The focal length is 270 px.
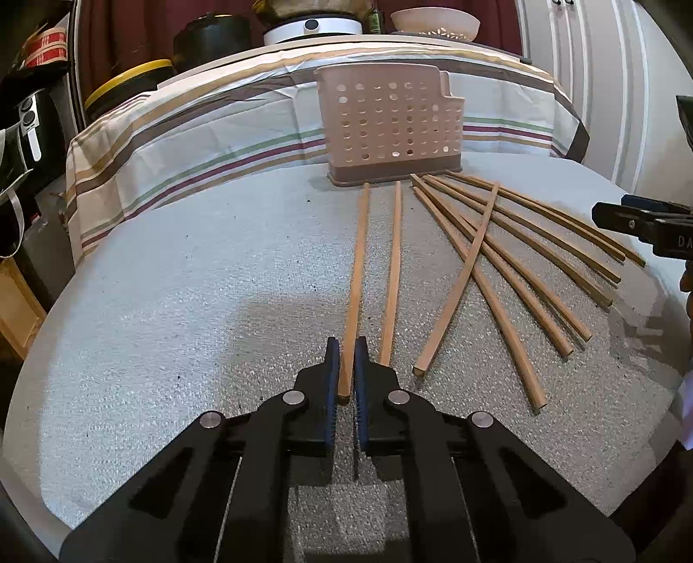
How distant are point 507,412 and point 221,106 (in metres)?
0.552

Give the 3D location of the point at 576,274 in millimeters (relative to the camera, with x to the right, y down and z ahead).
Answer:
(170, -5, 143)

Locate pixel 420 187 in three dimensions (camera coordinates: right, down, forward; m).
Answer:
(0.079, -0.100, 0.264)

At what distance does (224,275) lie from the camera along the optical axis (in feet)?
0.619

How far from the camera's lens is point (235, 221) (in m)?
0.258

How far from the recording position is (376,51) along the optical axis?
34.8 centimetres

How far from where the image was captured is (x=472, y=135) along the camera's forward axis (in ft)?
1.517

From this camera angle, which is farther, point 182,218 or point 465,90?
point 465,90

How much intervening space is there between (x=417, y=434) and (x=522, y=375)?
79 mm

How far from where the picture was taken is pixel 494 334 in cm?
12.6

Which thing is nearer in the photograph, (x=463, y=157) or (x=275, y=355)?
(x=275, y=355)

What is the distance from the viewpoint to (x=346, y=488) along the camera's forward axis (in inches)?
3.13

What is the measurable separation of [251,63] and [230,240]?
0.382 meters

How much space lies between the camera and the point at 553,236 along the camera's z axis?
0.592ft

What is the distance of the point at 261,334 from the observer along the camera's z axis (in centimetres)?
14.3

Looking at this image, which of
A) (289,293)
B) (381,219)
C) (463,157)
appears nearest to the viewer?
(289,293)

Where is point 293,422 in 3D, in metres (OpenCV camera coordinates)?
(-0.016, 0.042, 0.071)

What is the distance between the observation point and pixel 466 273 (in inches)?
5.92

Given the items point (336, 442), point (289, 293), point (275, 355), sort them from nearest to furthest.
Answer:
point (336, 442), point (275, 355), point (289, 293)

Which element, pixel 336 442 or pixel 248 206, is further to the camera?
pixel 248 206

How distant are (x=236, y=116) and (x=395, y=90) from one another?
1.011 ft

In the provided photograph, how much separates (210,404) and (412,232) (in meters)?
0.184
